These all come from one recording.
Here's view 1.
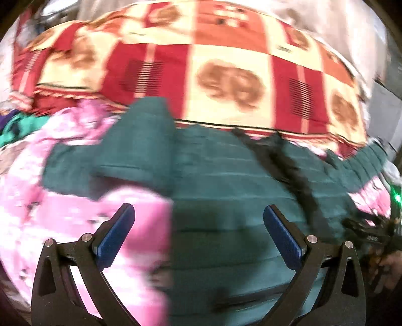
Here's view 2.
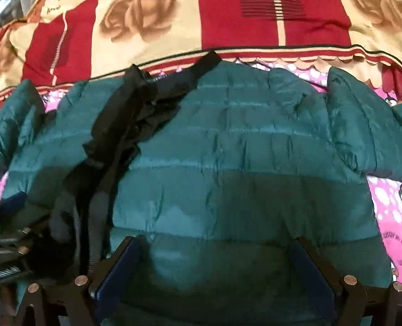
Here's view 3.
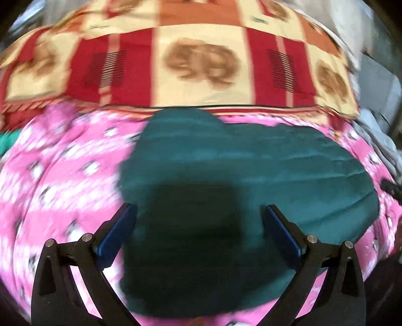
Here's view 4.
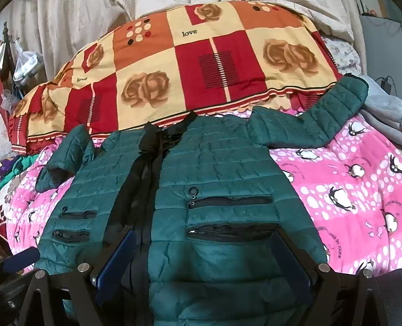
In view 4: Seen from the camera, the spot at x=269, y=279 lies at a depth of 0.140 m.
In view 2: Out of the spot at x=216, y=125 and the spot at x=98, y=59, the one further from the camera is the spot at x=98, y=59.
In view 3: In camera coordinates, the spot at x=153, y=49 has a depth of 0.332 m.
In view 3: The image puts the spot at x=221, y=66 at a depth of 0.358 m.
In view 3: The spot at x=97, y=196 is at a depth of 0.193 m.
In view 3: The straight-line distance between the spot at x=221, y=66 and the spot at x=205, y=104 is 0.119 m.
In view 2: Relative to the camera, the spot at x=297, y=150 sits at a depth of 0.146 m.
